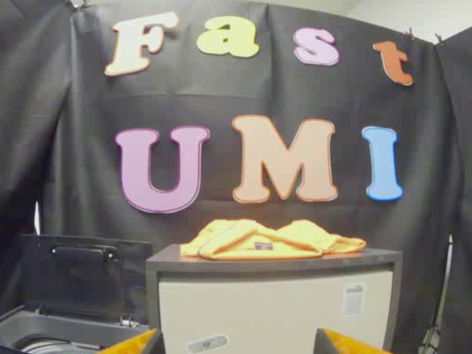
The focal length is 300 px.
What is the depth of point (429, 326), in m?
1.014
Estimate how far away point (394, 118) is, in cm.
94.6
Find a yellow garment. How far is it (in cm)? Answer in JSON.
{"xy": [233, 240], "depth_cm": 41.9}
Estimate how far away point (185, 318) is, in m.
0.363
